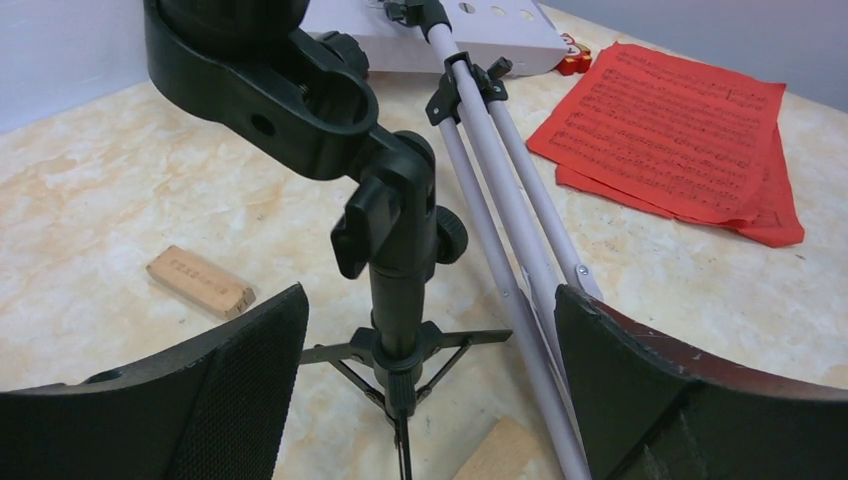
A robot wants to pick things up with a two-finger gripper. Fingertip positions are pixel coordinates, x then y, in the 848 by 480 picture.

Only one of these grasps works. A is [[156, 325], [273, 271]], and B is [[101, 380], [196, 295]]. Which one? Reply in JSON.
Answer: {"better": "A", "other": "finger_hits_object"}

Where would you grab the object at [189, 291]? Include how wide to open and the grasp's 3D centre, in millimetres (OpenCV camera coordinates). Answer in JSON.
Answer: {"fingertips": [[176, 312], [227, 263]], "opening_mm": 47, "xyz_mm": [-161, 33, 302]}

